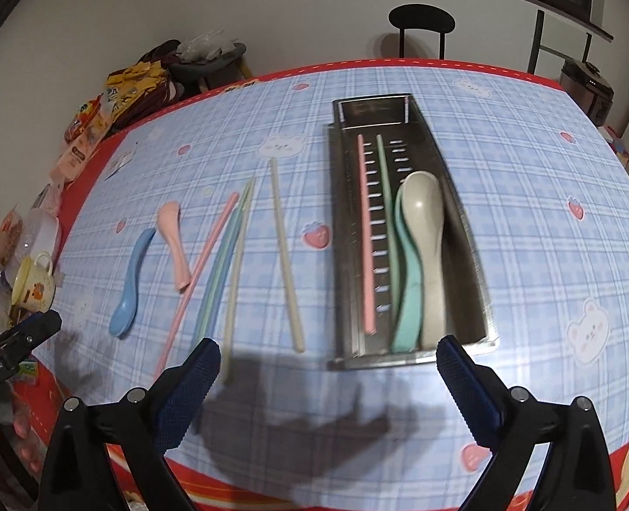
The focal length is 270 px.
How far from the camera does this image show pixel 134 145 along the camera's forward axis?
0.482m

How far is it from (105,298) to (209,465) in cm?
25.9

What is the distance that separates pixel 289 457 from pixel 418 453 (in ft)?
0.317

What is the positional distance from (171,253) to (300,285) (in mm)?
169

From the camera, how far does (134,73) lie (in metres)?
0.687

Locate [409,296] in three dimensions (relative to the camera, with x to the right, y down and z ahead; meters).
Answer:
(0.068, 0.029, 0.181)

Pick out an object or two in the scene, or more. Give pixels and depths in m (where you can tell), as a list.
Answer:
- pink chopstick (366, 234): 0.231 m
- beige spoon (429, 234): 0.201 m
- green chopstick (385, 177): 0.256 m
- green spoon (409, 293): 0.182 m
- black stool (422, 19)
- steel utensil tray (467, 242): 0.168 m

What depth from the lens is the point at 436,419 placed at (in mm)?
153

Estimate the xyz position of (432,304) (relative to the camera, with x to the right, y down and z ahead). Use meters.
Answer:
(0.083, 0.034, 0.174)

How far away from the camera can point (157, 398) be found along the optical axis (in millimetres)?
63

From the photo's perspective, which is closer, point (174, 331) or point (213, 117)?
point (174, 331)

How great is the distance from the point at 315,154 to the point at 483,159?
0.651 feet

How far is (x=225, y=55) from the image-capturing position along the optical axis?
0.800 meters

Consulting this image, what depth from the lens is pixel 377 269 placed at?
0.218 m

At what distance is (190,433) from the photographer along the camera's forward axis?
0.183m

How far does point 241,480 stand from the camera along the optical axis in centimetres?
15.6

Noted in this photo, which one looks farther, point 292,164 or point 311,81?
point 311,81

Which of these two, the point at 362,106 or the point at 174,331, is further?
the point at 362,106
